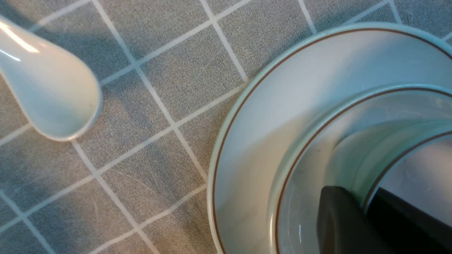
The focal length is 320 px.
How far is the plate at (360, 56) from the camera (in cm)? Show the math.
Physical span ≈ 14.4 cm
Edges: (208, 214), (412, 27)
Span in the image = √((412 − 208)² + (214 − 27)²) = 277 px
Depth = focal length × physical span / span in the image = 320 × 14.4 / 277 = 16.6 cm
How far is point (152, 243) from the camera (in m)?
0.178
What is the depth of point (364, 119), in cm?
15.9
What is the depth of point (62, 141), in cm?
15.7
